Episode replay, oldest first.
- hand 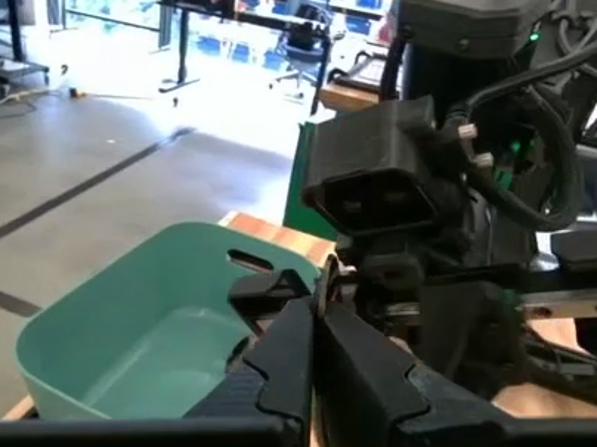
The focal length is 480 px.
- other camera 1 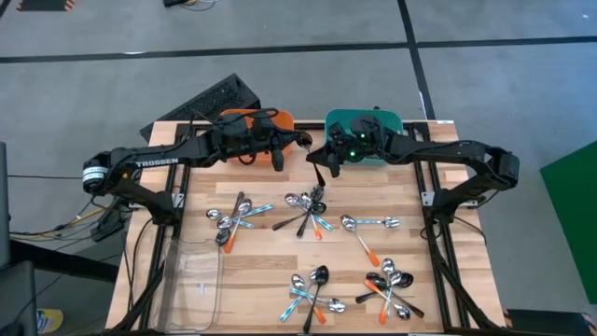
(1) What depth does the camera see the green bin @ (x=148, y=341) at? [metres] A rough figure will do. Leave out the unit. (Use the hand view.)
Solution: 0.5
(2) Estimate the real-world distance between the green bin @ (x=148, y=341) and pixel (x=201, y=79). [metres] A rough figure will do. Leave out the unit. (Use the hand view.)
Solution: 4.3
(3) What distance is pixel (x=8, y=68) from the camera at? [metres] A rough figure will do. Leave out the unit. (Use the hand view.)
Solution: 3.6
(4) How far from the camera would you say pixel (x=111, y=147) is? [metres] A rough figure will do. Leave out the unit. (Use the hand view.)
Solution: 3.0
